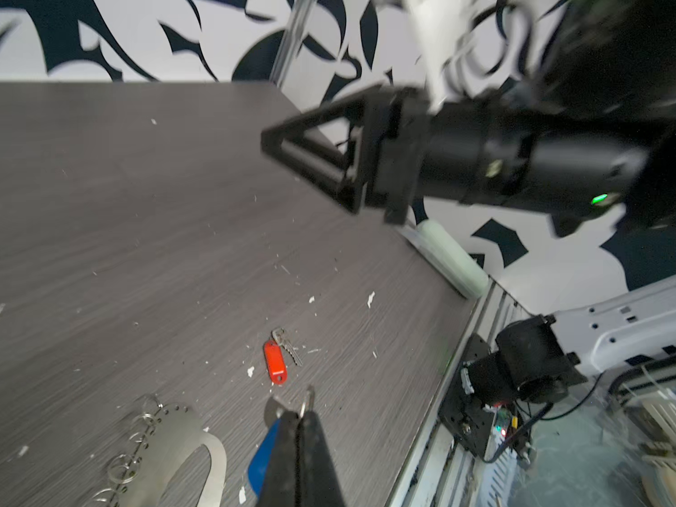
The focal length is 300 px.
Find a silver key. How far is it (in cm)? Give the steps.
Location: (278, 333)
Opposite edges: (275, 329), (296, 364)
Size in the image = √((296 - 275)² + (364 - 329)²) = 41 px
True size ≈ 4.8 cm
Depth = focal length × true size / size in the image = 300 × 4.8 / 41 = 35.1 cm
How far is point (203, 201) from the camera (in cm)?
45.9
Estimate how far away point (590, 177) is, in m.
0.154
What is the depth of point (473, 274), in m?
0.597
